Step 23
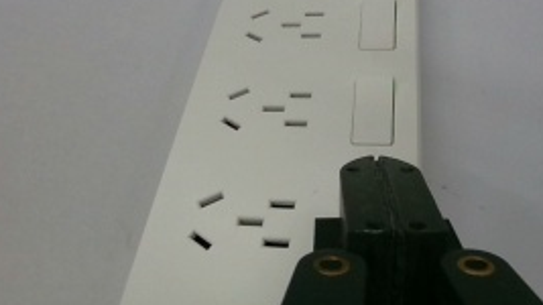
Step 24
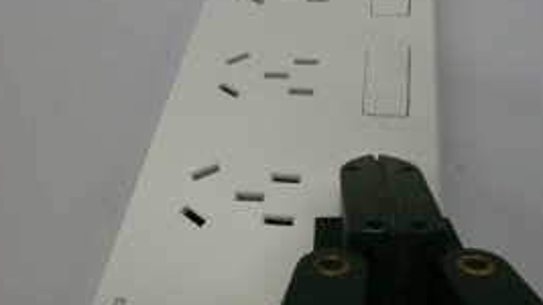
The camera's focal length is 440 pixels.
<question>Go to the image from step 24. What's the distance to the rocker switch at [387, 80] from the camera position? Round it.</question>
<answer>14 cm</answer>
